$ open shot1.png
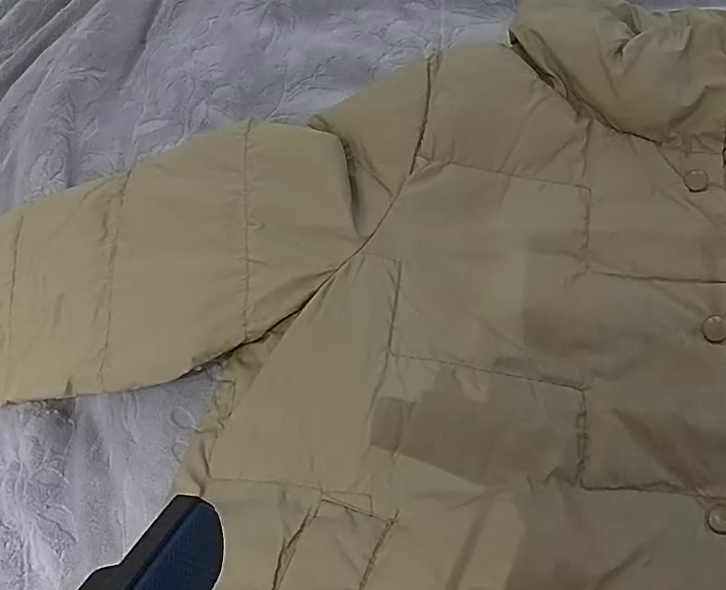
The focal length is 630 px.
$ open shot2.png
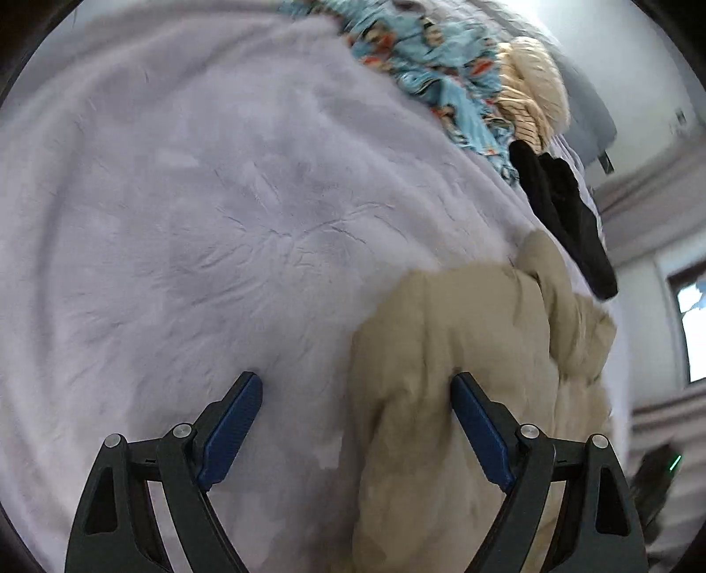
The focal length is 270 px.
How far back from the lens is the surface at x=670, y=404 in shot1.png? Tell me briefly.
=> Roughly 27.0 cm.
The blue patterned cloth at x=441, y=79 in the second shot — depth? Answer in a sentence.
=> It's 23.0 cm away.
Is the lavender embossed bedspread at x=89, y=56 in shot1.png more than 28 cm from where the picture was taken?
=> Yes.
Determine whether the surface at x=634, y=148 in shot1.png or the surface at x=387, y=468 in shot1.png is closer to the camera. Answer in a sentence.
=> That's the surface at x=387, y=468 in shot1.png.
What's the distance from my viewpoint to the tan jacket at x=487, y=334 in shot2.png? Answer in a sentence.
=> That's 14.7 cm.
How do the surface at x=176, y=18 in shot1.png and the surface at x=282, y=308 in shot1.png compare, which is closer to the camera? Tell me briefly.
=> Looks like the surface at x=282, y=308 in shot1.png.
